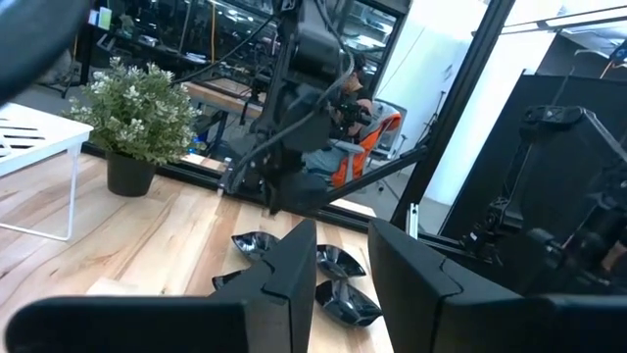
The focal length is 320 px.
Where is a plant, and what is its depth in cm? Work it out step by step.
Position in the image: (140, 113)
Edge pixels: (110, 150), (170, 85)
Apparent size = √((170 - 110)² + (150 - 85)²) = 88 px
Physical size ≈ 13.7 cm
Depth = focal length × physical size / apparent size = 320 × 13.7 / 88 = 49.8 cm
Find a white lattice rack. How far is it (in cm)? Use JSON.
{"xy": [37, 133], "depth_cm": 31.0}
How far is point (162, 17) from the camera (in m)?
3.44
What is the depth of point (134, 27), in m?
3.46
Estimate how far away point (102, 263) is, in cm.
39.2
